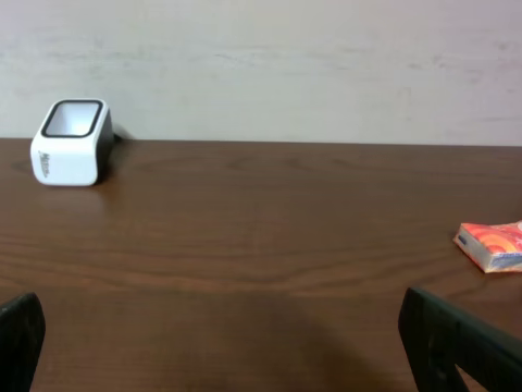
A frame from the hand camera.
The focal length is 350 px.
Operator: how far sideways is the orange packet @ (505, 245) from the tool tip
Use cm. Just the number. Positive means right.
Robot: 27.4
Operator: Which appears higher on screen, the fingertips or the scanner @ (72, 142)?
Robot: The scanner @ (72, 142)
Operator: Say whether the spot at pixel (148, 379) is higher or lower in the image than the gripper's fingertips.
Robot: Lower
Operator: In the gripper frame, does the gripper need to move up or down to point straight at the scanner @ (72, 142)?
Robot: down
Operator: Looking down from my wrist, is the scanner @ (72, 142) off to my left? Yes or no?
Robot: Yes
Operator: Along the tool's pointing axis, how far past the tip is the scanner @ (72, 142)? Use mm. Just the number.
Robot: 358
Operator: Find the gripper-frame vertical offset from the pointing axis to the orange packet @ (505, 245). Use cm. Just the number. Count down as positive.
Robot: 11.2
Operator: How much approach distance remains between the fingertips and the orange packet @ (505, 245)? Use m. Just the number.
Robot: 0.214
